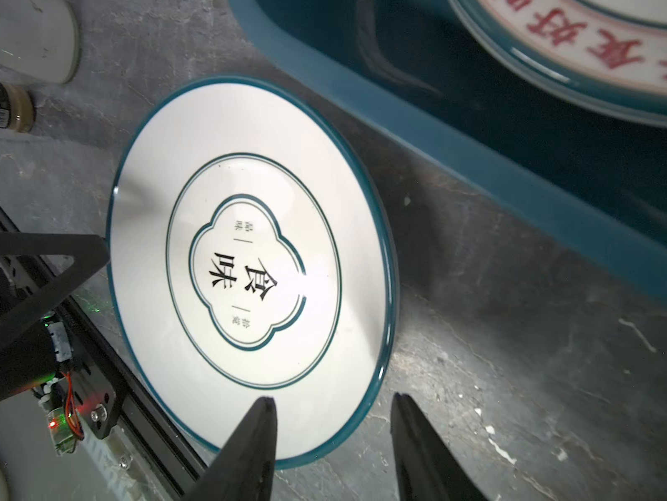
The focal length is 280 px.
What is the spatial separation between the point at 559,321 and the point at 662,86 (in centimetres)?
8.2

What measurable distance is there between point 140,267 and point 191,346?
0.063m

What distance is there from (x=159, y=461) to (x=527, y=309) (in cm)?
30.9

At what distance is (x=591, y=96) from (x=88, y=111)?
327 mm

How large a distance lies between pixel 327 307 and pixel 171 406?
5.05 inches

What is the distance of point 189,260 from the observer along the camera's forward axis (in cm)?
19.1

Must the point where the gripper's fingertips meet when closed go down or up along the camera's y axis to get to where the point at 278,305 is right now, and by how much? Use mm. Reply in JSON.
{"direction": "up", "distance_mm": 20}

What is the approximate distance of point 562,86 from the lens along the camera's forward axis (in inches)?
3.29

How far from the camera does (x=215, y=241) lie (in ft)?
0.586

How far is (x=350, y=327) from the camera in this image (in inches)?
5.41

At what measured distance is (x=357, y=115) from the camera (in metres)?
0.070

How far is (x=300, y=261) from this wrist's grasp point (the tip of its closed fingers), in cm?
7.5

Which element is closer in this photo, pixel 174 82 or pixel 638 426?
pixel 638 426

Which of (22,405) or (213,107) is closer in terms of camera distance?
(213,107)

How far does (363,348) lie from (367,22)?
139 millimetres

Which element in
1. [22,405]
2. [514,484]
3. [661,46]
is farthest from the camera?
[22,405]

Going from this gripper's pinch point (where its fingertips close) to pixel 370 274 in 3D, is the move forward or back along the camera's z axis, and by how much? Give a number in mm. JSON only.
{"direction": "forward", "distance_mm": 28}

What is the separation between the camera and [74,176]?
25.3 cm

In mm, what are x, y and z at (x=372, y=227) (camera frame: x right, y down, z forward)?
(16, -9, 115)

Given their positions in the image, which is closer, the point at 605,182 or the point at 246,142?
the point at 605,182

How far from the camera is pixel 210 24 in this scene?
6.84 inches

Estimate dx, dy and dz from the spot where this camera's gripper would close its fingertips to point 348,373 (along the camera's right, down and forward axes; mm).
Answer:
(9, 6, 41)

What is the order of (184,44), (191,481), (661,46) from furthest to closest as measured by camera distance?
1. (191,481)
2. (184,44)
3. (661,46)

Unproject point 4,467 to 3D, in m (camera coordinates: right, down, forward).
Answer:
(-0.479, 0.295, 0.404)

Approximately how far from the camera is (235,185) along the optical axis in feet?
0.545

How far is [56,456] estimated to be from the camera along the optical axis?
32.6 centimetres

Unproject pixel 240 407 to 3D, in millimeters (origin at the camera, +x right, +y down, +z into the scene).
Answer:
(-59, 92, 176)
